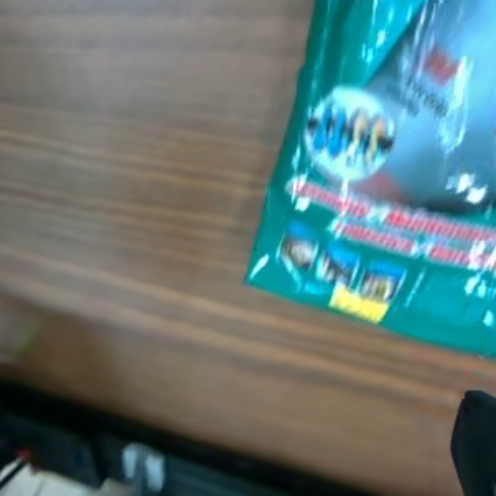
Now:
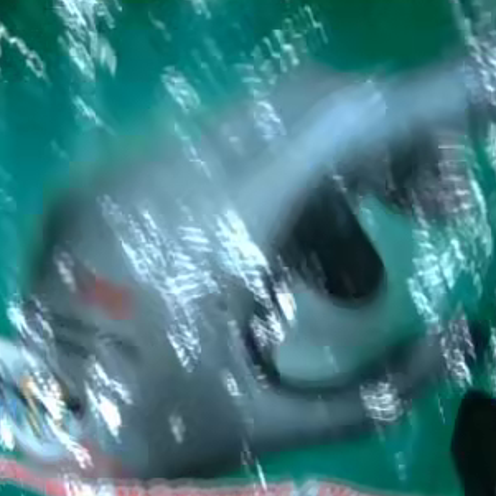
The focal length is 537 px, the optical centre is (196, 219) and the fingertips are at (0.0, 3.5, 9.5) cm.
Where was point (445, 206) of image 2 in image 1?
out of view
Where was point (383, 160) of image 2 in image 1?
out of view
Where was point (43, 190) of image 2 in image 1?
out of view
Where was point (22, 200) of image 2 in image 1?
out of view
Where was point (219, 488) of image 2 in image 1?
[461, 224]
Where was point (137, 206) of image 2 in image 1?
[487, 5]
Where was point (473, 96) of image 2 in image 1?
out of view
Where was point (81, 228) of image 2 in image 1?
[444, 15]
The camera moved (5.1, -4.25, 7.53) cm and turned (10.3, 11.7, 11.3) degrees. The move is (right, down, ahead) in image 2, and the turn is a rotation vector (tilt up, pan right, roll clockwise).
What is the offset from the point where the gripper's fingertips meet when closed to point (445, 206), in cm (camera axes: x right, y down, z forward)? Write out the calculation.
Match in image 1: out of view, so can't triangulate
Depth ≈ 9.3 cm
Right of the camera = (x − centre x) × depth / focal length = (445 − 196) × 9.3 / 537 = 4.3 cm
Down from the camera = (y − centre y) × depth / focal length = (206 − 219) × 9.3 / 537 = -0.2 cm
From the fingertips = (right, down, depth) − fingertips = (4.3, -0.2, 9.3) − (0.0, 3.5, 9.5) = (4.3, -3.7, -0.2) cm
Would closing now pinch that exact spot? no
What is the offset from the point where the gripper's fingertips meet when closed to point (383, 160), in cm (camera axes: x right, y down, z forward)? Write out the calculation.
Match in image 1: out of view, so can't triangulate
Depth ≈ 9.0 cm
Right of the camera = (x − centre x) × depth / focal length = (383 − 196) × 9.0 / 537 = 3.1 cm
Down from the camera = (y − centre y) × depth / focal length = (160 − 219) × 9.0 / 537 = -1.0 cm
From the fingertips = (right, down, depth) − fingertips = (3.1, -1.0, 9.0) − (0.0, 3.5, 9.5) = (3.1, -4.5, -0.5) cm
Would closing now pinch that exact spot? no
